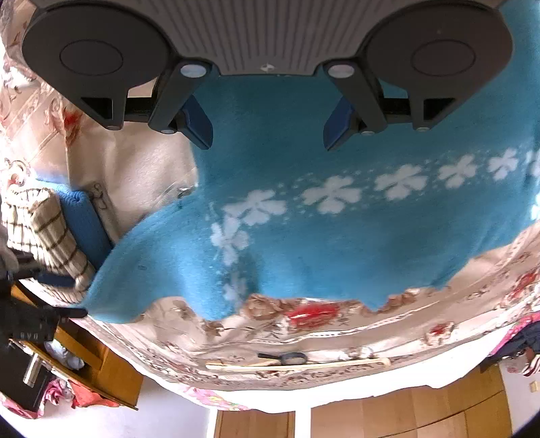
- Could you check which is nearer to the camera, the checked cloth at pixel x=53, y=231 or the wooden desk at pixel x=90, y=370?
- The checked cloth is nearer the lens.
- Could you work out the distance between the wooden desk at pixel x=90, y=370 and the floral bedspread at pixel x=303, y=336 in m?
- approx 1.121 metres
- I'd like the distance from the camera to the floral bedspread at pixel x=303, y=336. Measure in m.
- It's roughly 0.412 metres from the lens.
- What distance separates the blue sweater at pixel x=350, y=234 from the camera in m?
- Close to 0.253 metres.
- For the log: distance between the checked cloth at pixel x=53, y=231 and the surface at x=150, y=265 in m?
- Roughly 0.133 metres in a straight line.
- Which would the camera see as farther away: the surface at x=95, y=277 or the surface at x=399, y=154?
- The surface at x=95, y=277.
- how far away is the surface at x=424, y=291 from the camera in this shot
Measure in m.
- It's 0.307 metres away.
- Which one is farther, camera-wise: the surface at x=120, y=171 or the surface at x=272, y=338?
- Looks like the surface at x=272, y=338.
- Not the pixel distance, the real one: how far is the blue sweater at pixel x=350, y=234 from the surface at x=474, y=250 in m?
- Looks like 0.193 metres.
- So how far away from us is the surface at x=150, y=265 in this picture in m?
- Roughly 0.283 metres.
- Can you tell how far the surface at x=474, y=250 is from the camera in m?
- 0.247 metres, roughly.
